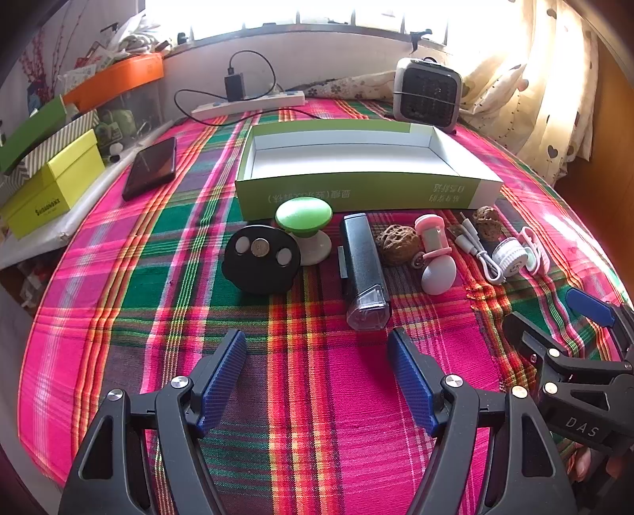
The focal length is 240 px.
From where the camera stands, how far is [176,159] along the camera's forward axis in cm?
27.8

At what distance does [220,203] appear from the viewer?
7.89 inches

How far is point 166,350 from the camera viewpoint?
11.4 centimetres

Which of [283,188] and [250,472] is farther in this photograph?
[283,188]

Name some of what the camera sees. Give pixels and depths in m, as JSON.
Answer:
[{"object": "green-capped knob", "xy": [304, 234], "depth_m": 0.135}, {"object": "open green-and-white box", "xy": [357, 190], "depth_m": 0.169}, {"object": "black round puck", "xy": [260, 264], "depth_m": 0.135}, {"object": "black torch-like gadget", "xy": [363, 269], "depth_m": 0.119}]

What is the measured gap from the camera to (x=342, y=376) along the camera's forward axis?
4.30 inches

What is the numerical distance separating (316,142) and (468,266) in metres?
0.222

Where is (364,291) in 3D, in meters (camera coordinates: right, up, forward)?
(0.022, -0.010, 0.111)

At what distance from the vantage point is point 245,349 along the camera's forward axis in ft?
0.375

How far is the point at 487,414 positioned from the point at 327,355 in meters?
0.080

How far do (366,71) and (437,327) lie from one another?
2.160ft

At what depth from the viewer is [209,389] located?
0.228 ft

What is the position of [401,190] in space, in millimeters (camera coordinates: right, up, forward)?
(65, 61, 173)

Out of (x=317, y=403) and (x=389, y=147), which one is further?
(x=389, y=147)

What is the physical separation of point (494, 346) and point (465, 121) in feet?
2.200

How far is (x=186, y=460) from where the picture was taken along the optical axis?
40 millimetres

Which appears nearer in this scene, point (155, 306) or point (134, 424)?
point (134, 424)

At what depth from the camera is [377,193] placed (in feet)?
0.568
